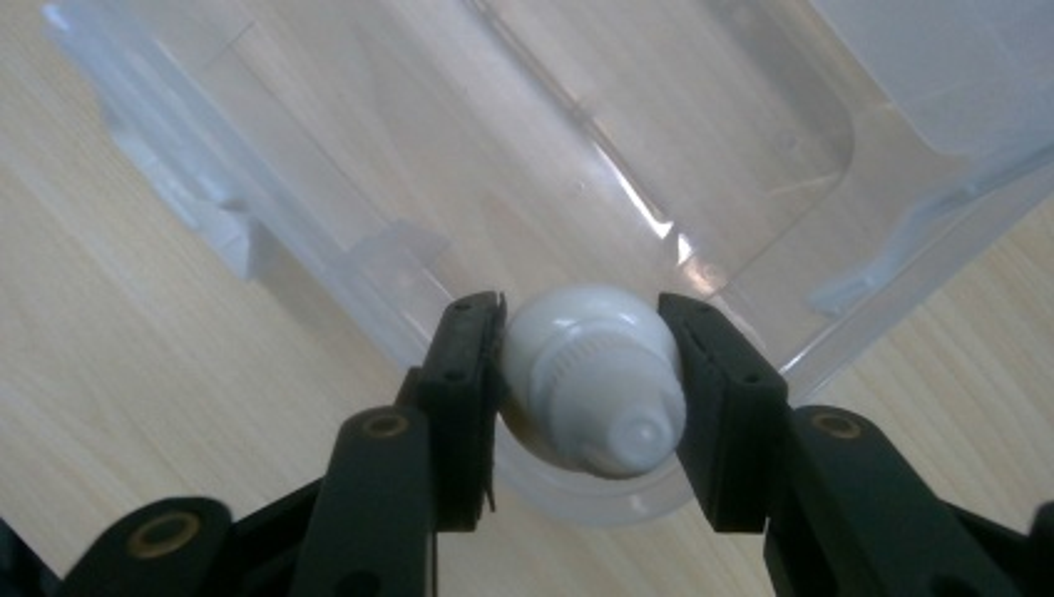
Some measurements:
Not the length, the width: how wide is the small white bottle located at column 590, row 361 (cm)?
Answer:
approximately 2.7 cm
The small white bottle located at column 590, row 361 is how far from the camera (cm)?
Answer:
approximately 7.7 cm
